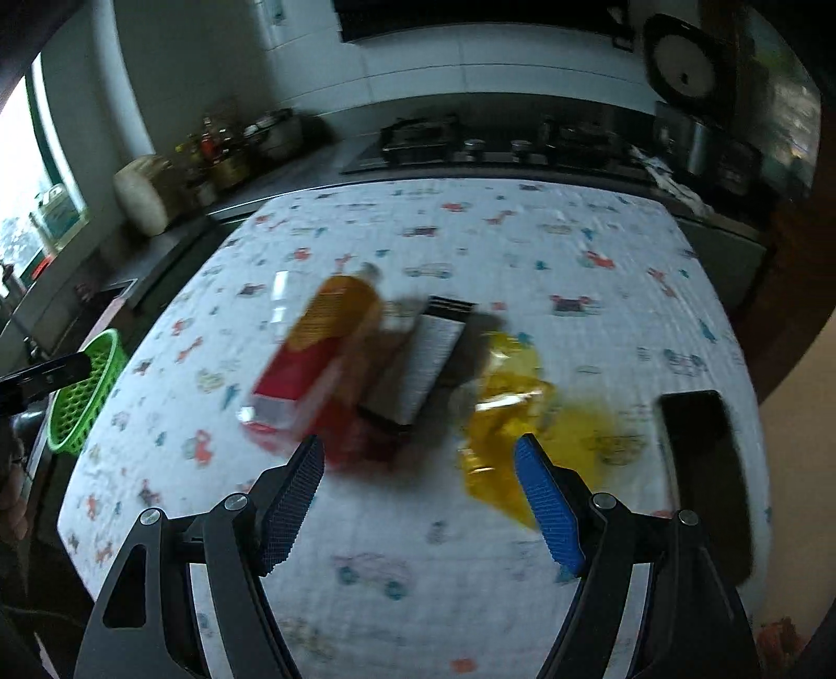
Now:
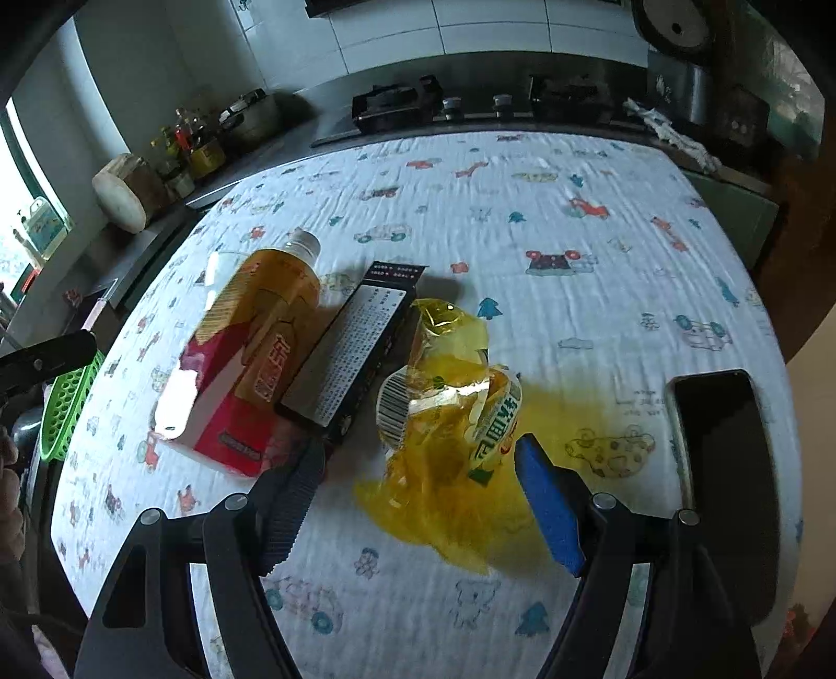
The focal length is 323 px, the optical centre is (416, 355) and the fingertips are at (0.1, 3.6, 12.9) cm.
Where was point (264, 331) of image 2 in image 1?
[353, 346]
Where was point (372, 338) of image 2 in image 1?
[438, 357]
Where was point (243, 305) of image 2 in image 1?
[337, 322]
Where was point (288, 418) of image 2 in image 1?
[366, 418]
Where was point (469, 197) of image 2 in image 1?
[500, 244]
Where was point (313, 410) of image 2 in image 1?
[392, 413]
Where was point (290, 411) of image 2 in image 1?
[370, 413]
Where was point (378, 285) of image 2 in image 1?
[435, 315]
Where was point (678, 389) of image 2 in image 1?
[664, 403]
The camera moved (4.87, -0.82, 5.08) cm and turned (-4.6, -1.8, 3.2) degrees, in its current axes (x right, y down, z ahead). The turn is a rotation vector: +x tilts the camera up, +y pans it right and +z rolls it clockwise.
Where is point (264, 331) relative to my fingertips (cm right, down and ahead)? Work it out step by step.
In image 1: (353, 346)
Lens distortion: too large to triangulate
Depth ≈ 16.8 cm
Right of the camera ≈ -8.7 cm
Down from the camera ≈ -1.4 cm
Offset = (right, down, depth) − fingertips = (-8.7, -1.4, 16.8) − (0.1, 3.6, 12.9) = (-8.8, -5.0, 3.9) cm
Would the fingertips close on that exact spot? no
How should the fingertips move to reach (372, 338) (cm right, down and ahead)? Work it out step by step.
In image 1: (438, 357)
Lens distortion: small
With the camera's turn undone = (438, 357) rotated by (4.6, 1.8, -3.2) degrees = (448, 329)
Parallax in x = 448 − 372 = 76 px
Pixels from centre = 448 − 416 = 32 px
Depth = (focal length × move right − pixels from centre × move ahead) ÷ parallax = (323 × 4.87 − 32 × 5.08) ÷ 76 = (1573.01 − 162.56) ÷ 76 = 1410.45 ÷ 76 = 18.6 cm
Right of the camera = (x − centre x) × depth ÷ focal length = (372 − 416) × 18.6 ÷ 323 = -2.5 cm
Down from the camera = (y − centre y) × depth ÷ focal length = (338 − 355) × 18.6 ÷ 323 = -1.0 cm
Offset = (right, down, depth) − fingertips = (-2.5, -1.0, 18.6) − (0.1, 3.6, 12.9) = (-2.6, -4.6, 5.7) cm
Would the fingertips close on that exact spot? no
